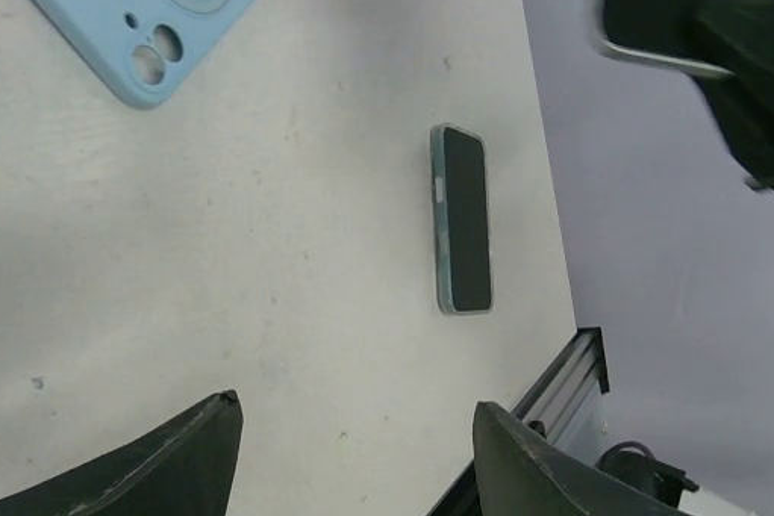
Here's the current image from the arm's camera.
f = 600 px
Looking down the gripper's axis, the fingertips are behind the light blue case at pixel (143, 29) by 19.3 cm.
The lateral shift required before the jaws line up with the light blue case at pixel (143, 29) is 10.1 cm left.
